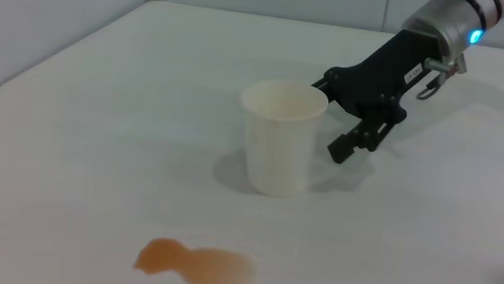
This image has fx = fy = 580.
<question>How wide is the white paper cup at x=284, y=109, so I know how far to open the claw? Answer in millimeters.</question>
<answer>57</answer>
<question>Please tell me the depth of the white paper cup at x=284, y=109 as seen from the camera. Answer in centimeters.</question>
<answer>50.4</answer>
